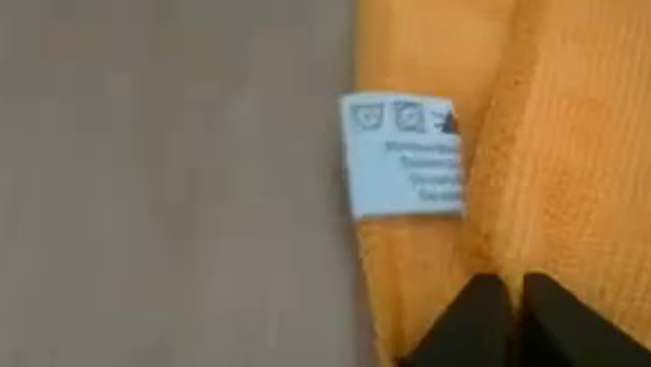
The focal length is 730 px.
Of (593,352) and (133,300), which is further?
(133,300)

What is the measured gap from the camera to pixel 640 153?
0.399 ft

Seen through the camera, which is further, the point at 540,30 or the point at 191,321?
the point at 540,30

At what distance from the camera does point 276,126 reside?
0.116 meters

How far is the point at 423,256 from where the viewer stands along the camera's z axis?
0.111 m

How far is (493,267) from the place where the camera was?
0.109 m

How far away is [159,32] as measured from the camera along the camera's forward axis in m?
0.122

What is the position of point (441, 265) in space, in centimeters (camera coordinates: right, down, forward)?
(1.8, 1.3, 11.1)

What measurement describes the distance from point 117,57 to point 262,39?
0.023 meters

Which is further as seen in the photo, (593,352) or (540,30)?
(540,30)

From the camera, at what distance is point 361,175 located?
112 millimetres

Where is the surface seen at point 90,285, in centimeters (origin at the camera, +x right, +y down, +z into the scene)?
(-3.1, 1.4, 10.2)

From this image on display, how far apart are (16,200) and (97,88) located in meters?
0.021

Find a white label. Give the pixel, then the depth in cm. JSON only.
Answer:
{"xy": [406, 157], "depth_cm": 11.5}

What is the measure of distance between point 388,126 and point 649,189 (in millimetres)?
47

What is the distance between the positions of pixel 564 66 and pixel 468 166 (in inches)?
1.14

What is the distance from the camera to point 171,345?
0.326ft

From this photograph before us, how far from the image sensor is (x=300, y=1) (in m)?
0.128
